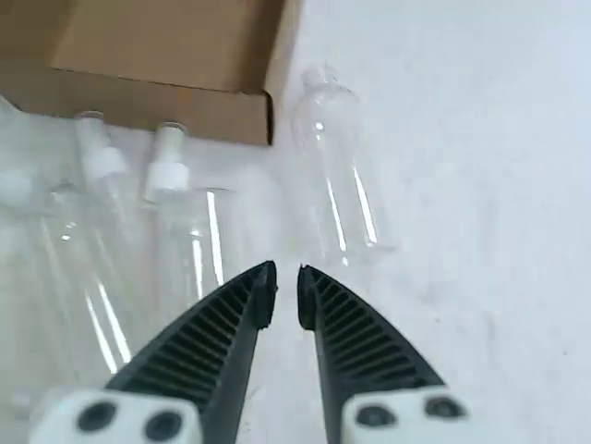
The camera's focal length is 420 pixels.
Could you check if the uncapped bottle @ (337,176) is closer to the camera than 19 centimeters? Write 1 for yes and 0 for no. 0
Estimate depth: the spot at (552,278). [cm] 23.3 centimeters
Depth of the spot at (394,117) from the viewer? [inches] 10.4 inches
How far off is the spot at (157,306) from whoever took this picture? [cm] 21.4 centimeters
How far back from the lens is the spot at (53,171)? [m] 0.238 meters
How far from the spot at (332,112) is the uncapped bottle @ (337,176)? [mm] 45 millimeters
